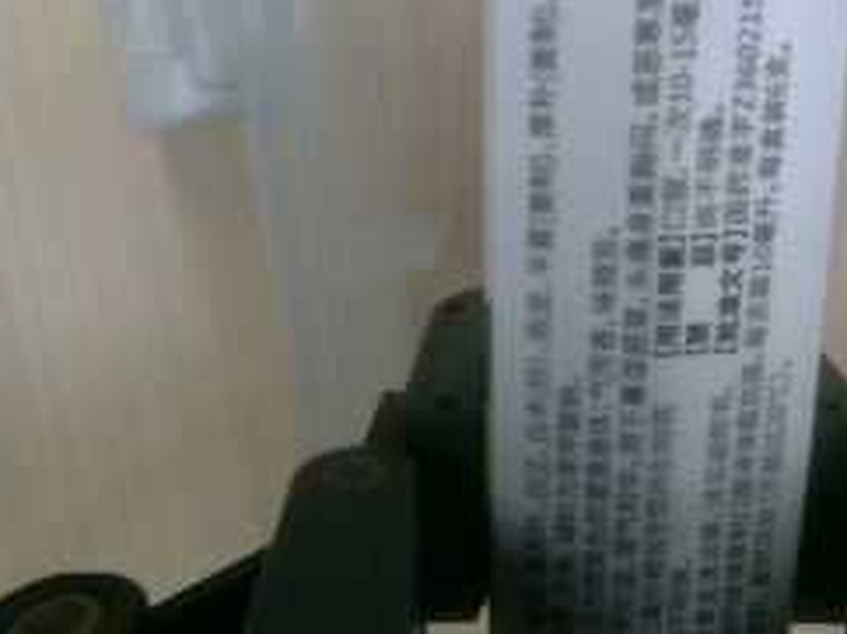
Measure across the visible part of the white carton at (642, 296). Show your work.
True span ≈ 3.0 cm
Edge pixels: (489, 294), (825, 300)
Span in the image = √((825 - 489)² + (300 - 294)²) = 336 px
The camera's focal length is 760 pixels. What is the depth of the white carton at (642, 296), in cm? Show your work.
Depth = focal length · true span / span in the image = 760 · 3.0 / 336 = 6.8 cm
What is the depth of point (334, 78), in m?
0.21
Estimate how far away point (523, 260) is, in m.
0.07
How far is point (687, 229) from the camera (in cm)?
6.4
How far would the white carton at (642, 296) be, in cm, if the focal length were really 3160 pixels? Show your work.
Depth = focal length · true span / span in the image = 3160 · 3.0 / 336 = 28.2 cm
